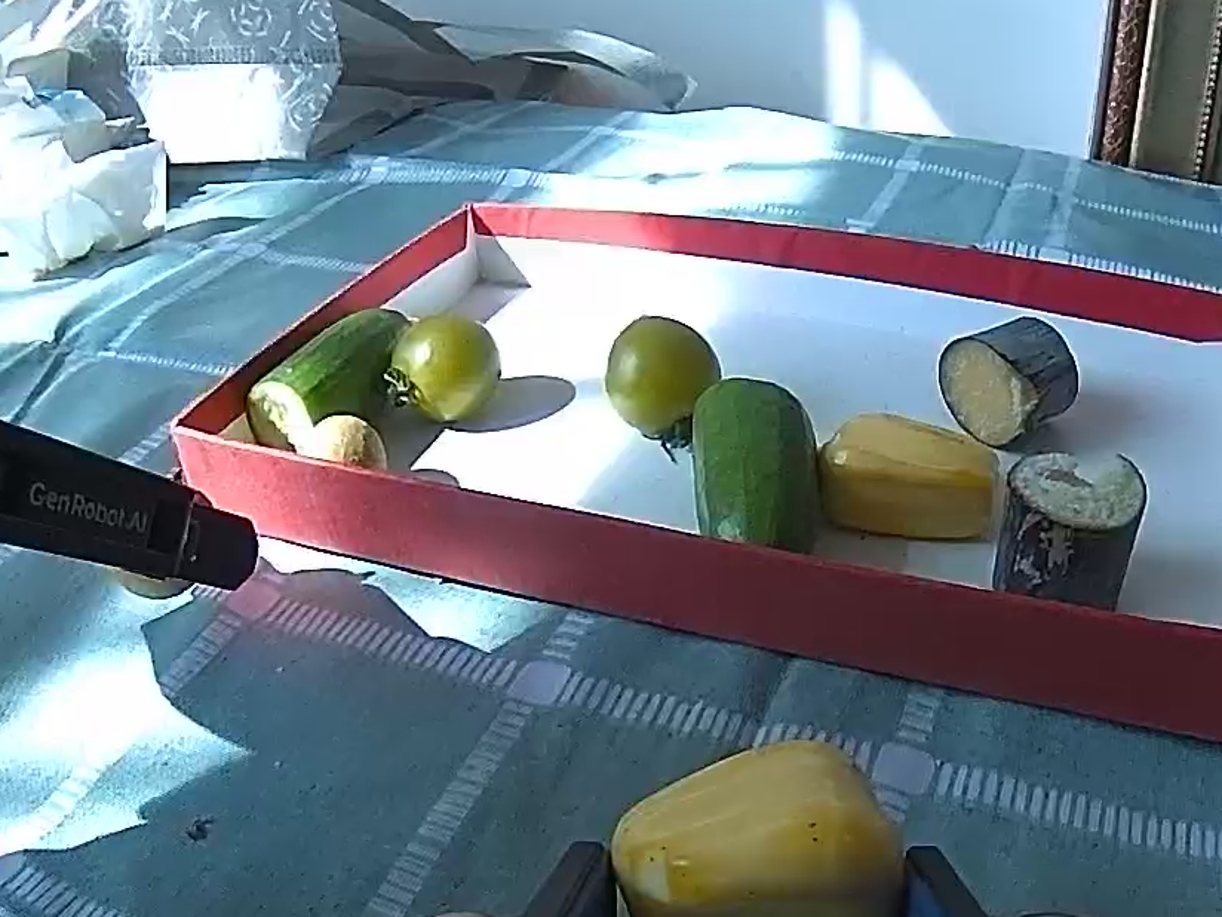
1. Based on this photo, what's the distance between the red box seen at column 487, row 530 and the whole green cucumber seen at column 751, row 435 in meters? Leave out the unit.
0.071
2. For a 0.02 meters opening, is the whole green cucumber seen at column 751, row 435 narrow enough?
no
3. I want to know how far the red box is from the camera. (Unit: meters) Leave out the unit.
0.270
